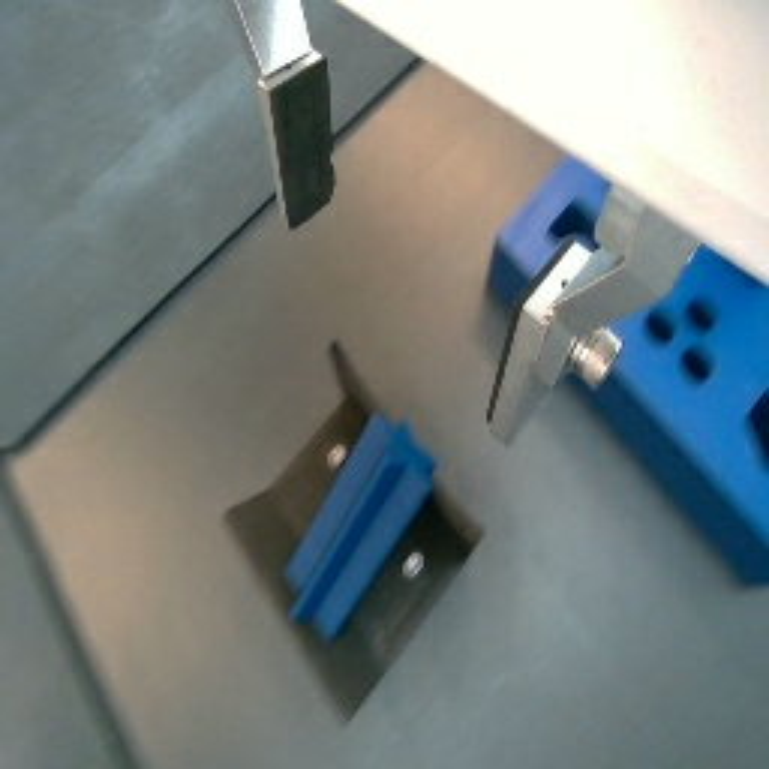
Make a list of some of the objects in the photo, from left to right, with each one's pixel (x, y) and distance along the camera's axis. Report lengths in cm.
1. dark metal bracket: [268, 527], 30.7 cm
2. blue block with holes: [686, 392], 28.2 cm

